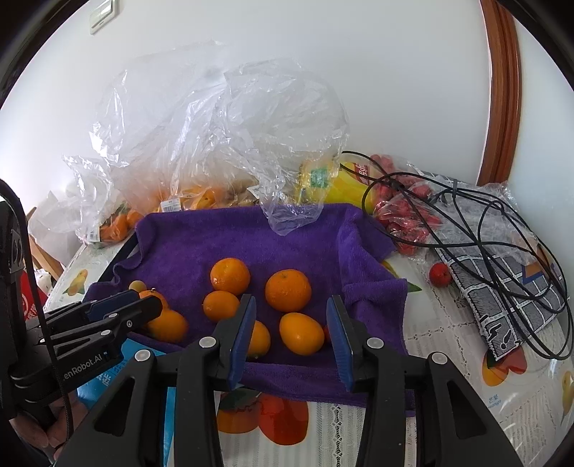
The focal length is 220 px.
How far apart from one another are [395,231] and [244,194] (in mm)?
217

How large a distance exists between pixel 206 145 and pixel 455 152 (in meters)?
0.479

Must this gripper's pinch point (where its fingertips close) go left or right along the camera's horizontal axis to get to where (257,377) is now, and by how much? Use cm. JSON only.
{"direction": "left", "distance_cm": 2.5}

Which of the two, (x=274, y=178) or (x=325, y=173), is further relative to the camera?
(x=325, y=173)

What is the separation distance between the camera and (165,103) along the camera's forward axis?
0.666ft

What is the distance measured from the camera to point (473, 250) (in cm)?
19.9

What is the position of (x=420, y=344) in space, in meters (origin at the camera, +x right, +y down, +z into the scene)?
(0.118, 0.091, 0.161)

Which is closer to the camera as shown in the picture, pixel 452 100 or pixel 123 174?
pixel 123 174

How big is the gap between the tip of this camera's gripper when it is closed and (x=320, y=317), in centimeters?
7.8

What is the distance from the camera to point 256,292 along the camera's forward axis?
22.4cm

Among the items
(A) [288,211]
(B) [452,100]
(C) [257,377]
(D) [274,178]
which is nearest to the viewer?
(C) [257,377]

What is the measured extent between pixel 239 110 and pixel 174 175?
194mm

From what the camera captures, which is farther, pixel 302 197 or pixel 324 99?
pixel 302 197

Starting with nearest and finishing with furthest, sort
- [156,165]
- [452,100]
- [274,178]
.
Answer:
[274,178], [156,165], [452,100]

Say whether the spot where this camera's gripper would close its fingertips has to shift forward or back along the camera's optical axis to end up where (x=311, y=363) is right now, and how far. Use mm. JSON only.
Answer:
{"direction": "forward", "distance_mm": 33}

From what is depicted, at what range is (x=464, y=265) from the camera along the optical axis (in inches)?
7.43

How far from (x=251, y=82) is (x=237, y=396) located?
0.797 ft

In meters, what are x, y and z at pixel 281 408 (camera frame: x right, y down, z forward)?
(-0.007, 0.128, 0.138)

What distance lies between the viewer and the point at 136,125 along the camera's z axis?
19.0 cm

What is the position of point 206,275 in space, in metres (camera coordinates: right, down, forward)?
(-0.100, 0.037, 0.249)

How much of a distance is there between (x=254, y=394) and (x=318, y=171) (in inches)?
9.74

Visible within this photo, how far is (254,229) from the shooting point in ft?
0.991

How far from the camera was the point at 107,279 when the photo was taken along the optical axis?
0.226m

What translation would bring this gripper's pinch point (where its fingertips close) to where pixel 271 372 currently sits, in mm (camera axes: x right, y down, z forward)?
(-14, 51, 3)

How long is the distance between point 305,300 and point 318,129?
16.5cm

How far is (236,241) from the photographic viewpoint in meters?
0.292

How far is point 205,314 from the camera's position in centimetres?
19.0
